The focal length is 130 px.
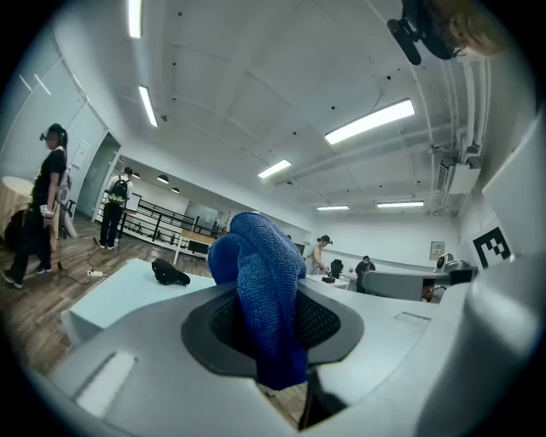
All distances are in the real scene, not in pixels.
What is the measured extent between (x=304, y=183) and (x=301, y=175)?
637mm

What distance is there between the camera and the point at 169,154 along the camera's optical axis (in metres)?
3.061

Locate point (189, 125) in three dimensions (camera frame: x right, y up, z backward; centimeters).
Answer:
(-246.9, 269.0, -296.9)

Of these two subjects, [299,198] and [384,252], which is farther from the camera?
[299,198]

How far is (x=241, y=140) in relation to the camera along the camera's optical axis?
3.363m

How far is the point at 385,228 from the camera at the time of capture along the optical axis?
12.806ft

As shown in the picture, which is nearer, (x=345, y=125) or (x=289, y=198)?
(x=345, y=125)

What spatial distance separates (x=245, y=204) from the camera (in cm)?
453.9

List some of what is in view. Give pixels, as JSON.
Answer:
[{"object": "cloth", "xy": [261, 299]}]

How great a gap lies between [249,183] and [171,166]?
8.670 ft

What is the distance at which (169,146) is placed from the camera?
119.12 inches

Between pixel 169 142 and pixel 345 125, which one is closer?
pixel 345 125

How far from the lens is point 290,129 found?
261.7 centimetres

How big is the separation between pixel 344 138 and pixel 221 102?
273.6cm

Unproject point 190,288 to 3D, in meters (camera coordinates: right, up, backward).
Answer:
(-0.588, -0.517, -0.760)

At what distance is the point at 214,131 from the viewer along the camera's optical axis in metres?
3.159

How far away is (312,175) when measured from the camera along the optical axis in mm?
3881

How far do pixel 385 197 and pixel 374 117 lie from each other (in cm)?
345.6
